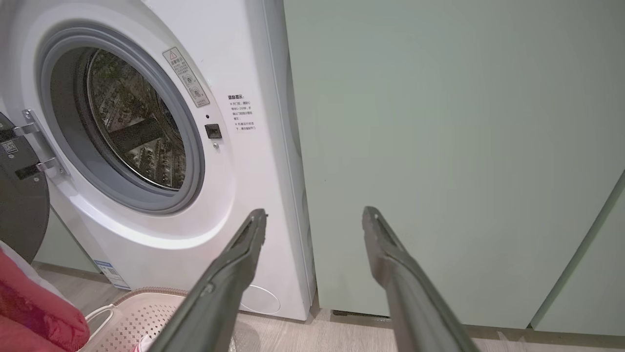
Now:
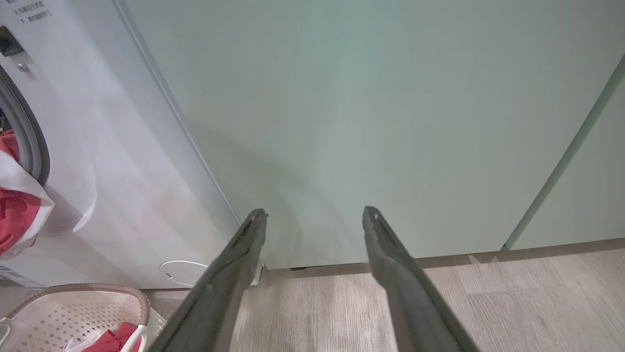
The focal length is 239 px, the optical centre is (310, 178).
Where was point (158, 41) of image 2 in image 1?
[309, 148]
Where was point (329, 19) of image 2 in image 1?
[409, 152]
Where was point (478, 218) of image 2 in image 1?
[505, 294]
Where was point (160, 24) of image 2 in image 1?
[313, 141]
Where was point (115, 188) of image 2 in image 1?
[239, 222]
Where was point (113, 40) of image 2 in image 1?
[282, 142]
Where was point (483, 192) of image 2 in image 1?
[508, 273]
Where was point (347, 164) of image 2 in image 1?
[404, 234]
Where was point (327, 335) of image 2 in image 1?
out of view
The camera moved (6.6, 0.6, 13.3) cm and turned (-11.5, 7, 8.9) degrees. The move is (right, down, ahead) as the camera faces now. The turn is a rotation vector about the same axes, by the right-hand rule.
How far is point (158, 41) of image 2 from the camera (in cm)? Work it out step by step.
In image 1: (309, 148)
Lens distortion: small
With the camera's turn undone = (309, 148) rotated by (11.5, -7, -8.9) degrees = (270, 100)
Parallax in x = 270 - 158 = 112 px
Pixels from centre = 270 - 310 = -40 px
Depth = (focal length × move right - pixels from centre × move ahead) / parallax = (239 × 6.6 - (-40) × 13.3) / 112 = (1577.4 - (-532)) / 112 = 2109.4 / 112 = 18.8 cm
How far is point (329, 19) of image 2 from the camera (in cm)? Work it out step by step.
In image 1: (409, 152)
Lens distortion: small
With the camera's turn undone = (409, 152) rotated by (11.5, -7, -8.9) degrees = (371, 91)
Parallax in y = 91 - 19 = 72 px
Pixels from centre = 91 - 178 = -87 px
Depth = (focal length × move down - pixels from centre × move ahead) / parallax = (239 × 0.6 - (-87) × 13.3) / 72 = (143.4 - (-1157.1)) / 72 = 1300.5 / 72 = 18.1 cm
